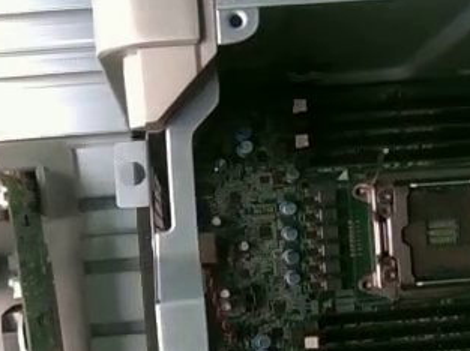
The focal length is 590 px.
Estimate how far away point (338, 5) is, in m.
0.212
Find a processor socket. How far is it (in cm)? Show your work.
Location: (442, 221)
Endpoints: (435, 170), (443, 294)
Size in pixels = √((443 - 435)² + (294 - 170)²) = 124 px
True size ≈ 7.5 cm
Depth = focal length · true size / size in pixels = 590 · 7.5 / 124 = 35.7 cm
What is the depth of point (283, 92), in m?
0.350
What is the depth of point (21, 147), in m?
0.367
